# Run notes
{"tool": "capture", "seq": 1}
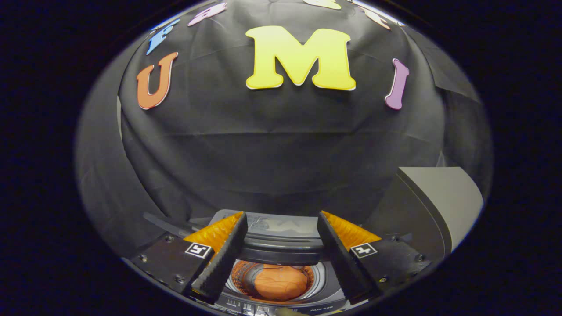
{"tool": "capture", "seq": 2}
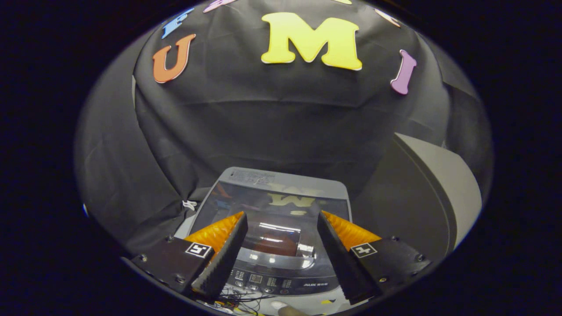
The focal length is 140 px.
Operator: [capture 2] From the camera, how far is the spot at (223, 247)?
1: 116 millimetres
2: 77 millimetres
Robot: 2
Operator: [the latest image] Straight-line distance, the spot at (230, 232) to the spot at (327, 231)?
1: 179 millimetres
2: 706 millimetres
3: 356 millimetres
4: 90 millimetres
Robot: 4
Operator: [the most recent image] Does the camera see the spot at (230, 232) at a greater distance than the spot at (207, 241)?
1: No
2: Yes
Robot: 2
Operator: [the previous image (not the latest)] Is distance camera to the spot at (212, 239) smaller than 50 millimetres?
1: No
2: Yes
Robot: 1
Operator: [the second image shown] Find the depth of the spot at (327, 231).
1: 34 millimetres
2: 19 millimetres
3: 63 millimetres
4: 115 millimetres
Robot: 4
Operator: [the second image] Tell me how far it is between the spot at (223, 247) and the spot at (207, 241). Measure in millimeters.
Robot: 16 millimetres.
